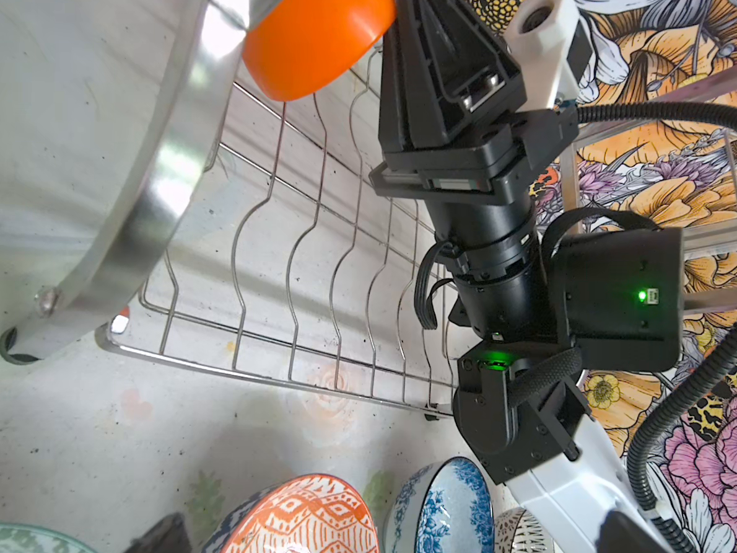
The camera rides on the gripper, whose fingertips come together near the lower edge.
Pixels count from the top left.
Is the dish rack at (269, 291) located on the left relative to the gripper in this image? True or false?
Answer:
True.
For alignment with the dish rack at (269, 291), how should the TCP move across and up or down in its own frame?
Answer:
To center the dish rack at (269, 291) on the tool axis, the gripper moves 8.3 cm to the left and 3.2 cm down.
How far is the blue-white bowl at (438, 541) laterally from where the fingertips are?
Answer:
For the fingers to line up with the blue-white bowl at (438, 541), the hand should shift 4.0 cm to the right.
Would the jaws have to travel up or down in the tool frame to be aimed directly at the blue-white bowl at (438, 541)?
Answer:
For pointing at the blue-white bowl at (438, 541), the required vertical shift in the gripper's own frame is down.
